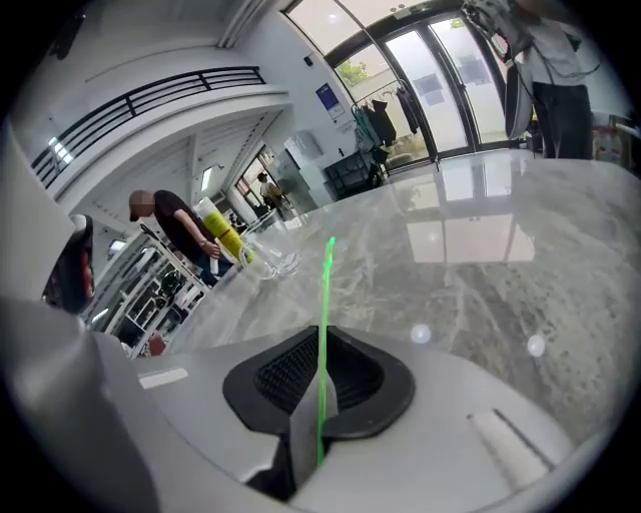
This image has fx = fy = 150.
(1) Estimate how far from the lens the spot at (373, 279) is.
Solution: about 15.5 centimetres
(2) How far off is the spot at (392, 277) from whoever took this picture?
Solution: about 14.3 centimetres
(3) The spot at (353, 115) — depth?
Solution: about 206.1 centimetres
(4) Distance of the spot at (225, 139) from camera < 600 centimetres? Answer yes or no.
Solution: yes
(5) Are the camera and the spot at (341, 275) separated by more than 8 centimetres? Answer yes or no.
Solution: yes
